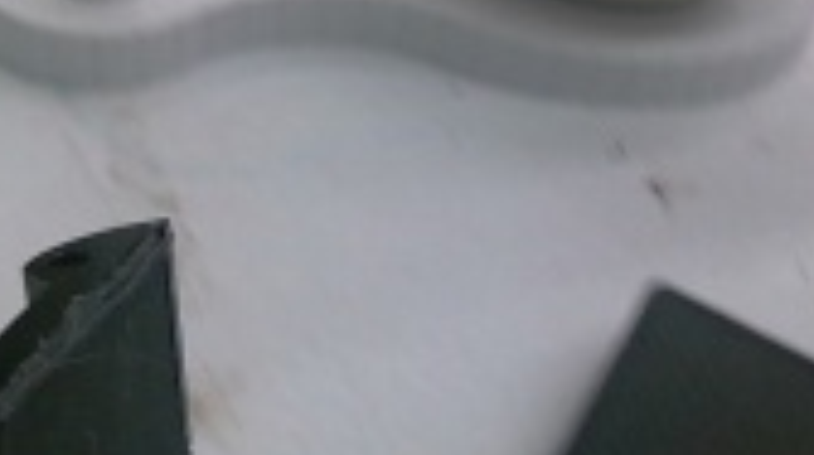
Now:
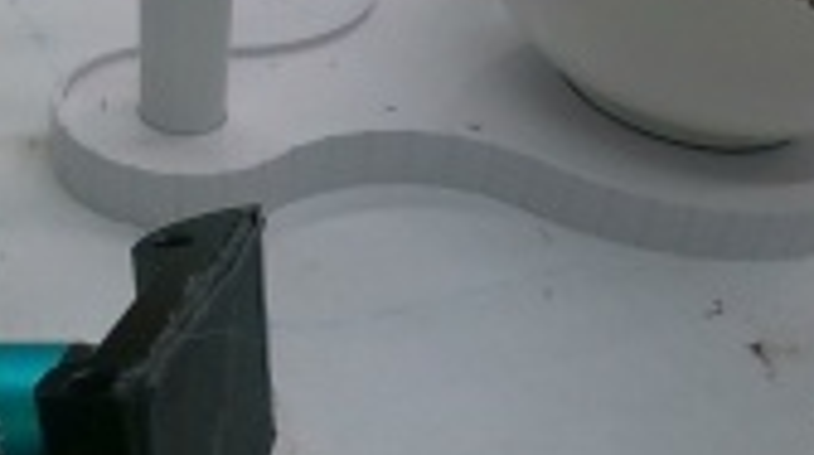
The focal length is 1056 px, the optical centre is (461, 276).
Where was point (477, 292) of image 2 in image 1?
[387, 142]
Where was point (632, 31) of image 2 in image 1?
out of view
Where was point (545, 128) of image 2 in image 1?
out of view
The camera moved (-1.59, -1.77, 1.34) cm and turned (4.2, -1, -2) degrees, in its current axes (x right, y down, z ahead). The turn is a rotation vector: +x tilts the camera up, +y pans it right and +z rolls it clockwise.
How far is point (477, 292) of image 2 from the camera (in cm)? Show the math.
Match in image 1: (387, 142)
Lens distortion: small
With the camera's turn undone = (387, 142) rotated by (-4.2, 1, 2) degrees = (409, 218)
Disparity in y = 218 - 292 = -74 px
Pixels from centre = 218 - 276 = -58 px
Depth = (focal length * move down - pixels from centre * move ahead) / disparity = (1056 * (-1.77) - (-58) * 1.34) / (-74) = (-1869.12 - (-77.72)) / (-74) = -1791.4 / (-74) = 24.2 cm
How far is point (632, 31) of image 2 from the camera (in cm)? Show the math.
Match in image 1: out of view, so can't triangulate
Depth by eye ≈ 24.0 cm
